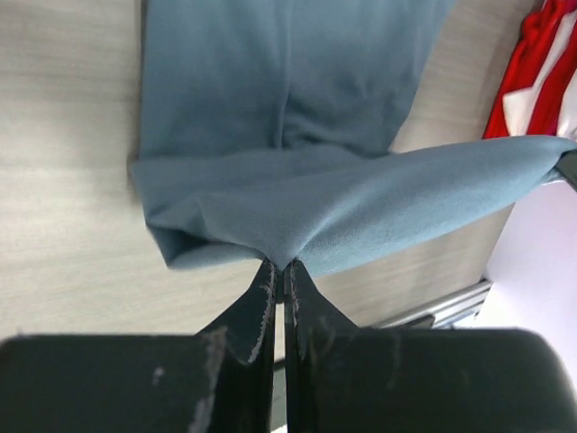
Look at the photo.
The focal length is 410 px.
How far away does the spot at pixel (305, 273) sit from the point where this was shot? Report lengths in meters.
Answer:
0.121 m
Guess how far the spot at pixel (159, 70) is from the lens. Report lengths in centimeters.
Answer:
24.0 cm
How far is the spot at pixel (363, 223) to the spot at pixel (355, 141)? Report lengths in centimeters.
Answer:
20.9 cm
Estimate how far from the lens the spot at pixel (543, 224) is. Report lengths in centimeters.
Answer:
71.7 cm
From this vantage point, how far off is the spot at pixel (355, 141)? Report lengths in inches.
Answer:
14.2 in
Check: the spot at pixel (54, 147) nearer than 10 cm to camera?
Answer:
nope
